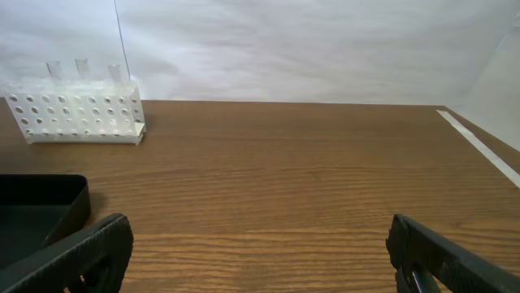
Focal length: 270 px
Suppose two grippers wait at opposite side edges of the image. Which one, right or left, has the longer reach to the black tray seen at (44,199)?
right
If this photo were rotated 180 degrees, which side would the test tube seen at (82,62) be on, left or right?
right
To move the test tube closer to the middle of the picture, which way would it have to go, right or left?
right
